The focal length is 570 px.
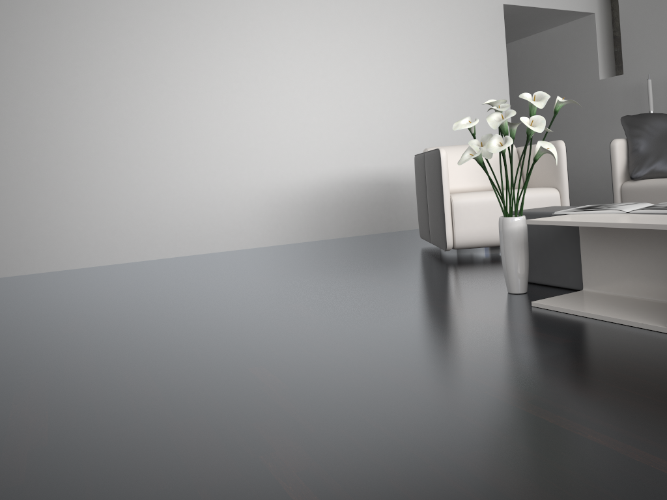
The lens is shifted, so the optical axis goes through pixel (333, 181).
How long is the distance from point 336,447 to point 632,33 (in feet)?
21.3

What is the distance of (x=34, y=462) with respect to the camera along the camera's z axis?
1104 mm

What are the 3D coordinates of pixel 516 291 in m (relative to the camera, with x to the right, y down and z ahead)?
(0.73, 0.45, 2.31)

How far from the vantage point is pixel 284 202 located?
4.90 m

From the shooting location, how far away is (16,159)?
4.03m

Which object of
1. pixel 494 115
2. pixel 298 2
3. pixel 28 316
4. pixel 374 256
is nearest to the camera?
pixel 494 115

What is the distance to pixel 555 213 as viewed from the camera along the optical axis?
2.24 metres

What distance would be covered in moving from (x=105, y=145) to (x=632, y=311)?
3682 millimetres

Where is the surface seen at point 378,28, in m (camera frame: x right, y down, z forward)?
(0.42, -1.43, 5.38)

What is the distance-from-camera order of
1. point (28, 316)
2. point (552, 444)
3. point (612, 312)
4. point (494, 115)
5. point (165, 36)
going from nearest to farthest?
point (552, 444) → point (612, 312) → point (494, 115) → point (28, 316) → point (165, 36)

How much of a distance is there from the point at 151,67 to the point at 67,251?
1517mm

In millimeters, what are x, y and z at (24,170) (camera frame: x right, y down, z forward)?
(-2183, -77, 4051)

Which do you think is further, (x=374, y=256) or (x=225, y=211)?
(x=225, y=211)

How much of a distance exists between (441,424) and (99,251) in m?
3.66

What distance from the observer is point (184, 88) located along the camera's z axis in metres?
4.56

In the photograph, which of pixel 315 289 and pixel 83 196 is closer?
pixel 315 289

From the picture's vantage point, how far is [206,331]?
6.73 ft

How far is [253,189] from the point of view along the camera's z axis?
478 cm

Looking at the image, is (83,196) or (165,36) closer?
(83,196)

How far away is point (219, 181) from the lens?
4663 millimetres

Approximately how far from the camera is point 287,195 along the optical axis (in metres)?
4.92

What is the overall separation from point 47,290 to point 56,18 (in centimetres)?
207

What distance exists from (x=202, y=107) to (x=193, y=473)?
386 cm
